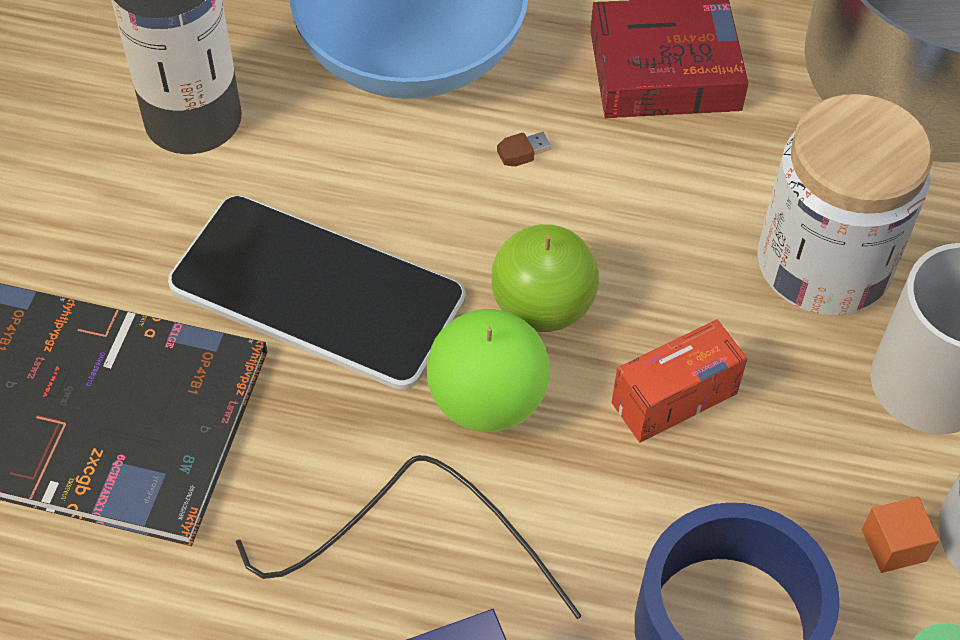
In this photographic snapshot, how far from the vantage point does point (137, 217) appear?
2.962ft

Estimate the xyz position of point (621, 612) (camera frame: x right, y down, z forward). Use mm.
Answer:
(71, 146, 769)

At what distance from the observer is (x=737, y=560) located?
30.89 inches

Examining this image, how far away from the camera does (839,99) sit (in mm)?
815

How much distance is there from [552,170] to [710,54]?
123 mm

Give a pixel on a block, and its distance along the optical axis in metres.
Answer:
(900, 534), 0.767 metres

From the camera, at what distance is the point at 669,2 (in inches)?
38.10

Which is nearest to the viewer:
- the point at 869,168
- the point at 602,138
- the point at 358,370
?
the point at 869,168

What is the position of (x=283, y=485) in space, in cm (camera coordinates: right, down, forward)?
(-10.3, 8.7, 80.7)

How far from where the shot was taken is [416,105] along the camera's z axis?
37.53 inches

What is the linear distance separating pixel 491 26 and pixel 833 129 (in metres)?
0.260

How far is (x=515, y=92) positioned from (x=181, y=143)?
0.683 ft

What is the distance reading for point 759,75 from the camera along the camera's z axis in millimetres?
970

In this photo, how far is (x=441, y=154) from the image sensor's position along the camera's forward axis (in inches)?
36.69

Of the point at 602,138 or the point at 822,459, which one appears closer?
the point at 822,459

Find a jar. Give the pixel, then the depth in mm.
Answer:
(844, 203), 787 mm

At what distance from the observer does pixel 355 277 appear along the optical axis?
871mm

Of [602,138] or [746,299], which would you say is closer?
[746,299]

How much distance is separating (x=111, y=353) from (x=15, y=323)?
59mm
